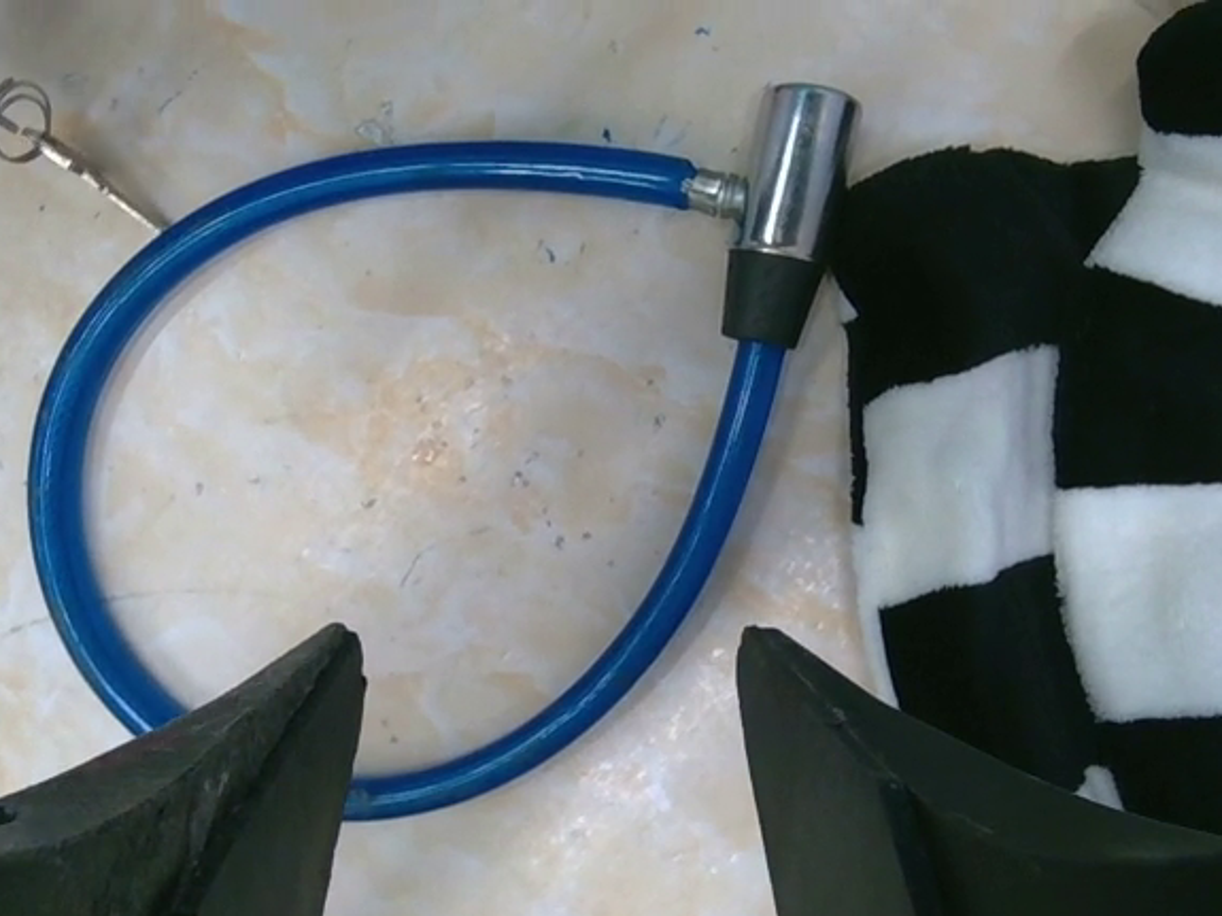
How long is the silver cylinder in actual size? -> approx. 0.039 m
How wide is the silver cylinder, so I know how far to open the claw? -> approx. 0.022 m
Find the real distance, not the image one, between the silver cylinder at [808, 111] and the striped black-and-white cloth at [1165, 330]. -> approx. 0.098 m
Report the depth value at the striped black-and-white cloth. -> approx. 0.213 m
